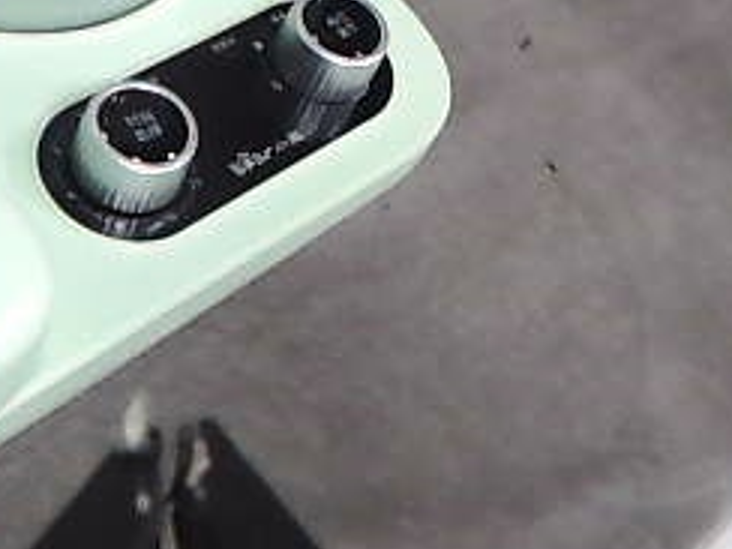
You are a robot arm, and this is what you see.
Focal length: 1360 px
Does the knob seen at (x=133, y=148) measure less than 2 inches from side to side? Yes
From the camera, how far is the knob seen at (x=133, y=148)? Approximately 14.7 inches
